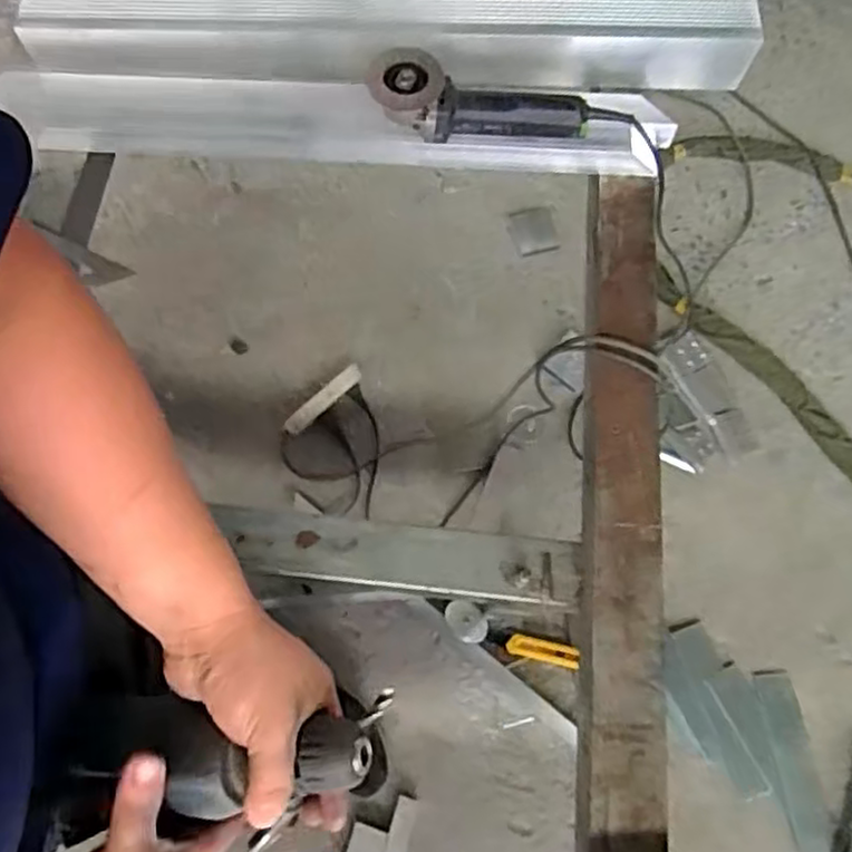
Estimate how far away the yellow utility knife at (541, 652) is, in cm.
122.9
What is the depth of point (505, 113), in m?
0.97
